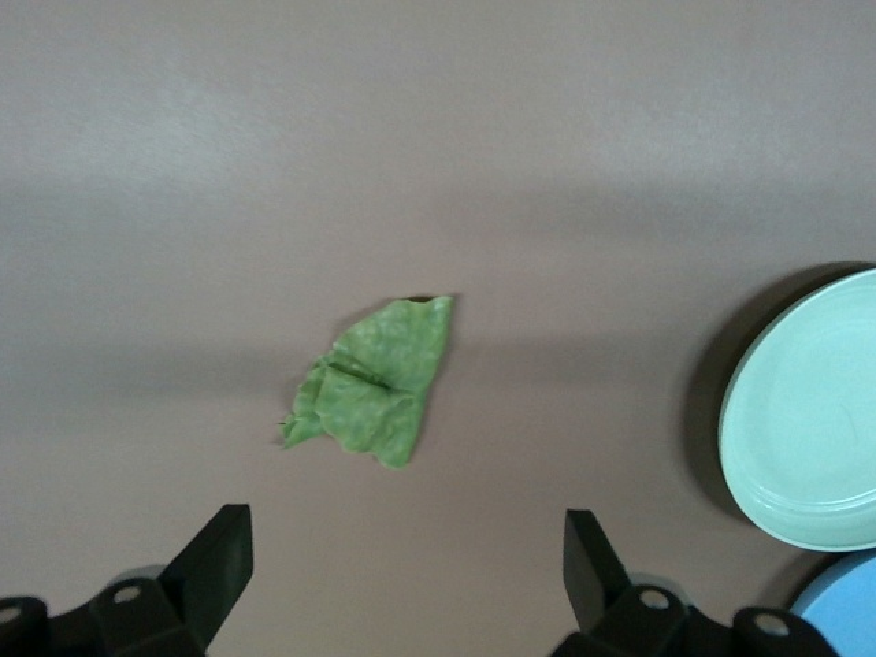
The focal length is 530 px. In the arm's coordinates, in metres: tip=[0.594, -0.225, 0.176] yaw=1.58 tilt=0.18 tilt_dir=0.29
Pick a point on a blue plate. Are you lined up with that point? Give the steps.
Blue plate: at (843, 611)
Spot straight below the gripper: (411, 369)
Offset right in the picture ≈ 0.314 m
Offset up in the picture ≈ -0.206 m
Picture right, in the arm's axes = (cos(yaw), sin(yaw)) = (cos(1.58), sin(1.58)) = (-0.009, 1.000)
Picture up, in the arm's axes = (-sin(yaw), cos(yaw)) = (-1.000, -0.009)
Move = offset right · picture right + offset up · picture up = 0.314 · (-0.009, 1.000) + (-0.206) · (-1.000, -0.009) = (0.203, 0.316) m
New position = tip + move = (0.594, -0.225) + (0.203, 0.316) = (0.797, 0.091) m
Length of the move = √(0.203² + 0.316²) = 0.376 m
Lined up (within 0.02 m)? 0.376 ≥ 0.02, so no
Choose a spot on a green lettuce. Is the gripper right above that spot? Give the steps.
Green lettuce: at (372, 383)
Spot straight below the gripper: (411, 369)
Offset right in the picture ≈ -0.024 m
Offset up in the picture ≈ -0.010 m
Picture right, in the arm's axes = (cos(yaw), sin(yaw)) = (cos(1.58), sin(1.58)) = (-0.009, 1.000)
Picture up, in the arm's axes = (-sin(yaw), cos(yaw)) = (-1.000, -0.009)
Move = offset right · picture right + offset up · picture up = -0.024 · (-0.009, 1.000) + (-0.010) · (-1.000, -0.009) = (0.010, -0.024) m
New position = tip + move = (0.594, -0.225) + (0.010, -0.024) = (0.604, -0.249) m
Length of the move = √(0.010² + (-0.024)²) = 0.026 m
Lined up (within 0.02 m)? 0.026 ≥ 0.02, so no
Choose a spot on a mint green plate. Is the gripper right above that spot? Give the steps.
Mint green plate: at (806, 412)
Spot straight below the gripper: (411, 369)
Offset right in the picture ≈ 0.256 m
Offset up in the picture ≈ -0.041 m
Picture right, in the arm's axes = (cos(yaw), sin(yaw)) = (cos(1.58), sin(1.58)) = (-0.009, 1.000)
Picture up, in the arm's axes = (-sin(yaw), cos(yaw)) = (-1.000, -0.009)
Move = offset right · picture right + offset up · picture up = 0.256 · (-0.009, 1.000) + (-0.041) · (-1.000, -0.009) = (0.039, 0.256) m
New position = tip + move = (0.594, -0.225) + (0.039, 0.256) = (0.633, 0.031) m
Length of the move = √(0.039² + 0.256²) = 0.259 m
Lined up (within 0.02 m)? 0.259 ≥ 0.02, so no
